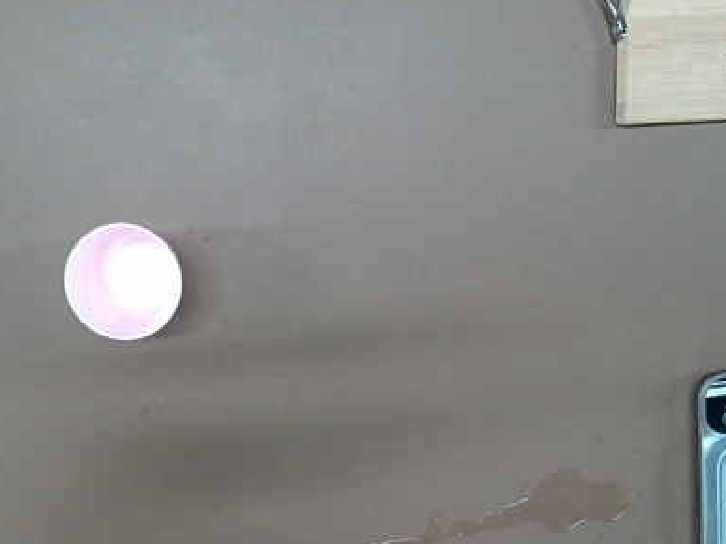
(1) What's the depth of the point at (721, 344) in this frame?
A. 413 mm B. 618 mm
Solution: B. 618 mm
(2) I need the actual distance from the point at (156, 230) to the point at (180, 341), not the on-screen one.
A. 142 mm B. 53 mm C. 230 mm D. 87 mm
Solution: D. 87 mm
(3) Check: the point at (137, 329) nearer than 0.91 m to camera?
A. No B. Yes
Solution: B. Yes
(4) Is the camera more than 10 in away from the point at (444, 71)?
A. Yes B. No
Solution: A. Yes
